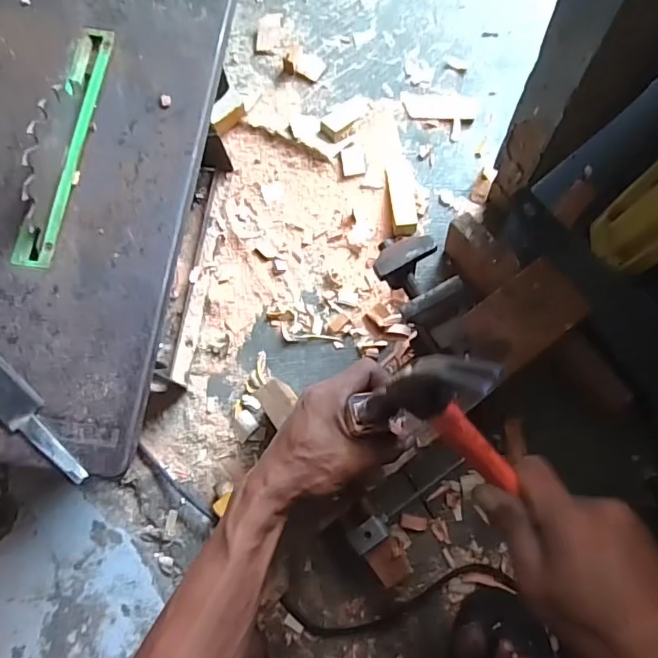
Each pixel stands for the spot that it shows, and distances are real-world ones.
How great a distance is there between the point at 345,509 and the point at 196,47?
449mm

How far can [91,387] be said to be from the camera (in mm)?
395

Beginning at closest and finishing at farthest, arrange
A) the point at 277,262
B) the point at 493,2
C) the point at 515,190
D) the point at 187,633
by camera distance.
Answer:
1. the point at 187,633
2. the point at 515,190
3. the point at 277,262
4. the point at 493,2

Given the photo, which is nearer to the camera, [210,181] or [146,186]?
[146,186]

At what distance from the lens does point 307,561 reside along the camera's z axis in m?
0.566

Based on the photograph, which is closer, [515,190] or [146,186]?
[146,186]

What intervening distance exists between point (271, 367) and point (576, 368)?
36.4 centimetres

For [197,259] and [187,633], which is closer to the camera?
[187,633]

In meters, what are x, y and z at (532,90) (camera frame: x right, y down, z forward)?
(0.198, -0.227, 0.484)

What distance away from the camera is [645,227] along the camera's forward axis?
0.540 metres

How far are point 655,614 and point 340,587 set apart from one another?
38.0 cm

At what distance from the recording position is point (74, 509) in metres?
0.597

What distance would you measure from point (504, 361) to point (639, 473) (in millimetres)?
227

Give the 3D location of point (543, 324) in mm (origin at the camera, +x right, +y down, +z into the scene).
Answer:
(225, -3, 509)

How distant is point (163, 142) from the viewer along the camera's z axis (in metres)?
0.448

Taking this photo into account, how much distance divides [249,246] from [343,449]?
1.247 ft

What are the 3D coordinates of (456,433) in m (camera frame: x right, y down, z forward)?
(0.081, 0.066, 0.305)

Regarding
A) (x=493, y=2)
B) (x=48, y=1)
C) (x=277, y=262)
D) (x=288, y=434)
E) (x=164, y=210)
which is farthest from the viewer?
(x=493, y=2)

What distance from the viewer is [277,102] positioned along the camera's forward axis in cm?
72.3

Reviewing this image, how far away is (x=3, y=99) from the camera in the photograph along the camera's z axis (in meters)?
0.465

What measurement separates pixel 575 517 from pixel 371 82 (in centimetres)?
64.2

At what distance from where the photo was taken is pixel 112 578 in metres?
0.574

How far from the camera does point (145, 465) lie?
612 mm
